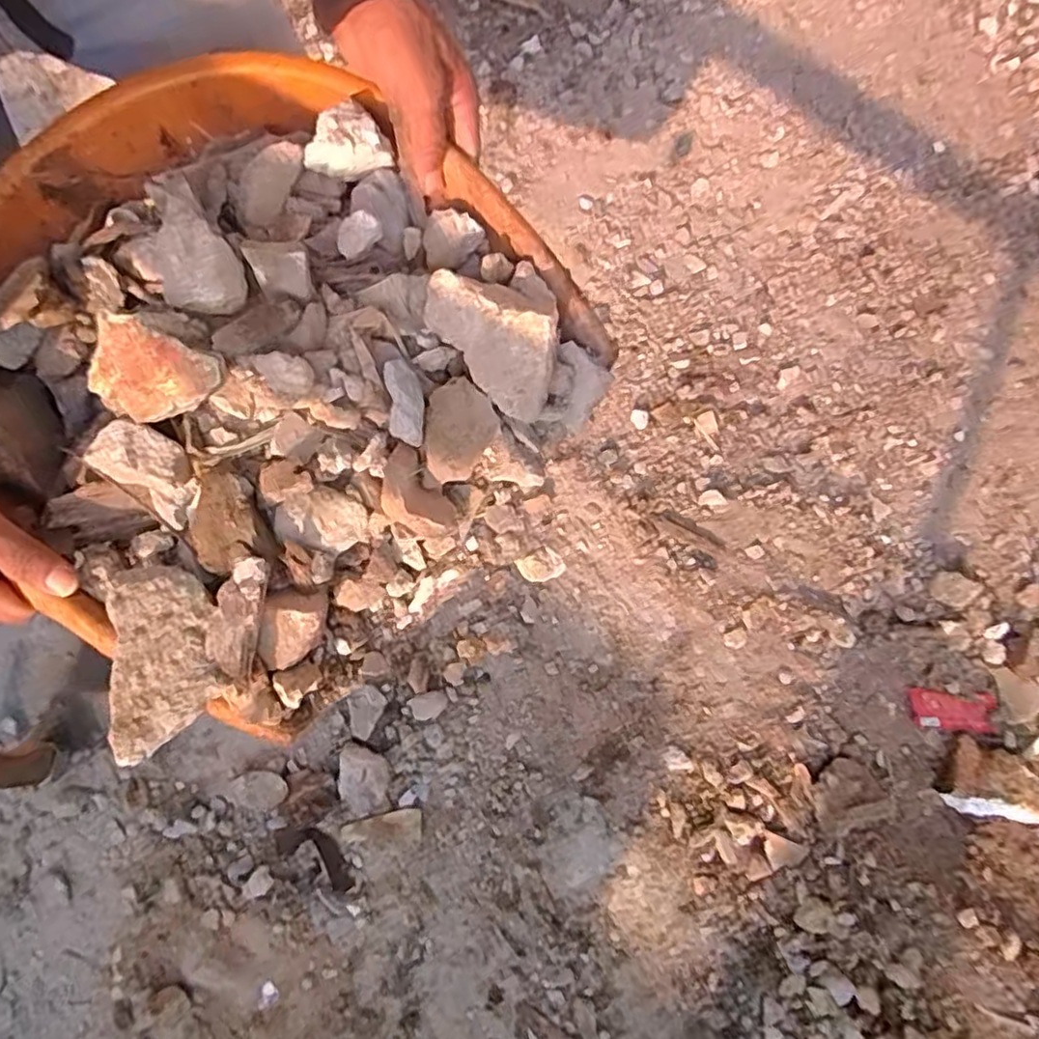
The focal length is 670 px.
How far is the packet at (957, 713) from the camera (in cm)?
105.2
